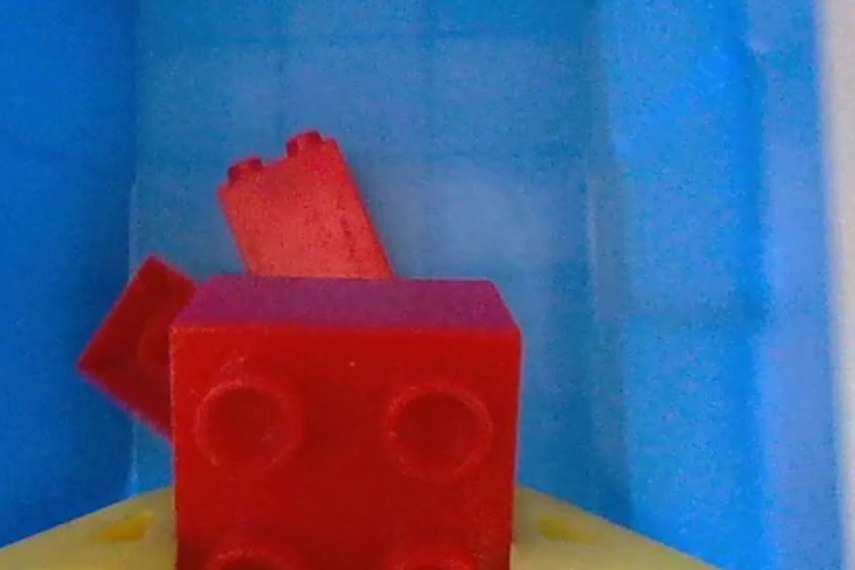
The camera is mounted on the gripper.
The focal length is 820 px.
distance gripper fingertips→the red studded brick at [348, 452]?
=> 2.8cm
